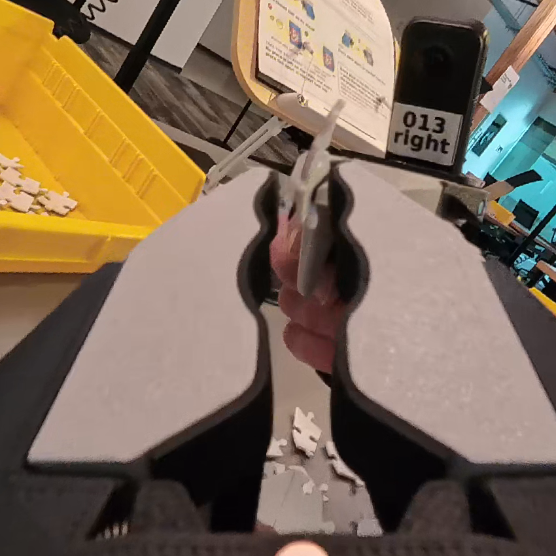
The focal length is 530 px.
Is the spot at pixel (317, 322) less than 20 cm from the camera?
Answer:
No
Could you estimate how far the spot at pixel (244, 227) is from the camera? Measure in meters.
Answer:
0.102 m from the camera.
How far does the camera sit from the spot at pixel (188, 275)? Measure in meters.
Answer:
Approximately 0.092 m.
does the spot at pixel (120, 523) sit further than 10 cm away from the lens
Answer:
No
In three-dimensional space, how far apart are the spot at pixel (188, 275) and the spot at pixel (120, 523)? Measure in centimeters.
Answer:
Best guess: 3.9 cm.
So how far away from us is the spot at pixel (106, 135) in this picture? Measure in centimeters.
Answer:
45.6 cm.
